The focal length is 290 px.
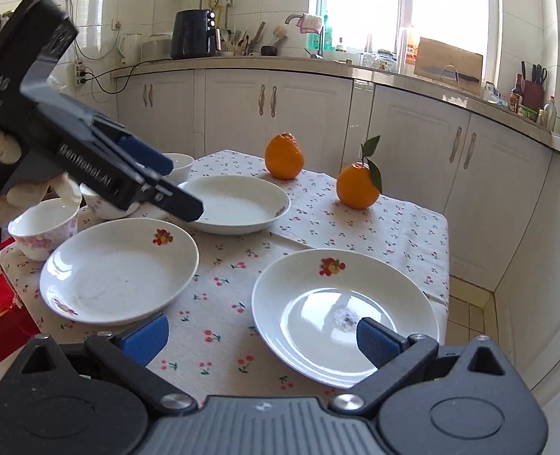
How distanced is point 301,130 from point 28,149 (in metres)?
1.168

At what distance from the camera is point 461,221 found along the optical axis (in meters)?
1.014

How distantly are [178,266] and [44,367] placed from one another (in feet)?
0.811

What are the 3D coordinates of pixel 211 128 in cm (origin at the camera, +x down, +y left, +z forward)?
(-51.7, 34.8, 143.1)

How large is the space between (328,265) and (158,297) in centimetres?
18.6

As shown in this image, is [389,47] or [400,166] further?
[389,47]

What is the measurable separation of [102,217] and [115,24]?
75.18 inches

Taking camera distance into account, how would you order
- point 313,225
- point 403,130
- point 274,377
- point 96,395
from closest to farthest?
point 96,395 → point 274,377 → point 313,225 → point 403,130

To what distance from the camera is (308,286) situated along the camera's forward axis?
305 millimetres

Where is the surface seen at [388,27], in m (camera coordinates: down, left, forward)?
(-1.131, -0.621, 1.279)

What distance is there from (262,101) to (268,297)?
3.808 feet

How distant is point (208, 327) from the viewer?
9.94 inches

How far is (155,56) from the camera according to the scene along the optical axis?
1.474 m

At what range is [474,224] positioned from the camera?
38.84 inches

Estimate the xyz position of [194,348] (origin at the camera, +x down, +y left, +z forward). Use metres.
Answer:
(0.104, 0.074, 0.230)

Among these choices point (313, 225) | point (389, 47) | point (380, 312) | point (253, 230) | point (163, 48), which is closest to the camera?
point (380, 312)

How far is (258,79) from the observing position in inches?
46.97

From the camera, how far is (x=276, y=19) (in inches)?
57.07

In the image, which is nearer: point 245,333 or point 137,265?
point 245,333

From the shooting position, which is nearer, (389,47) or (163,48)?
(389,47)

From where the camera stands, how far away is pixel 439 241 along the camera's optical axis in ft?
1.483

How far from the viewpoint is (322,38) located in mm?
1323

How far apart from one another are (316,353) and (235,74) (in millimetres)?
1319
